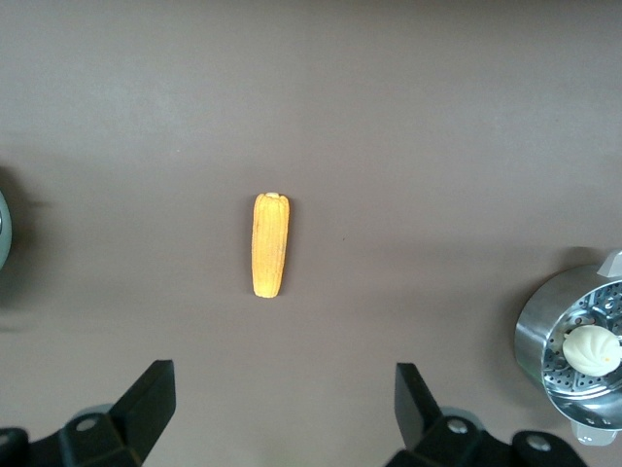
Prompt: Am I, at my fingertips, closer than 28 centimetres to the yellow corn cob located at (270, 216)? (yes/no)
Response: No

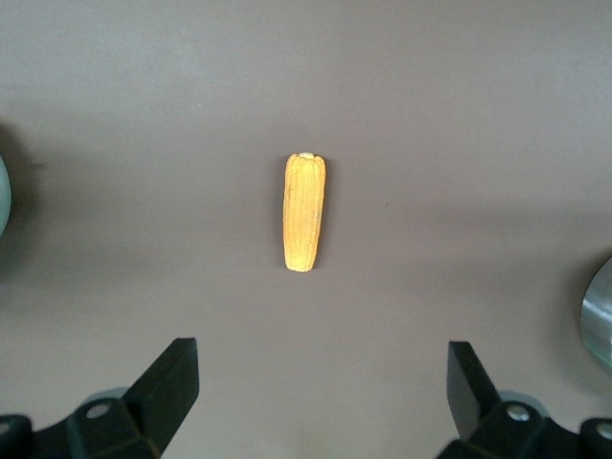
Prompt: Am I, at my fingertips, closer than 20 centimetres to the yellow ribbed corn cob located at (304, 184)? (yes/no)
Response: No

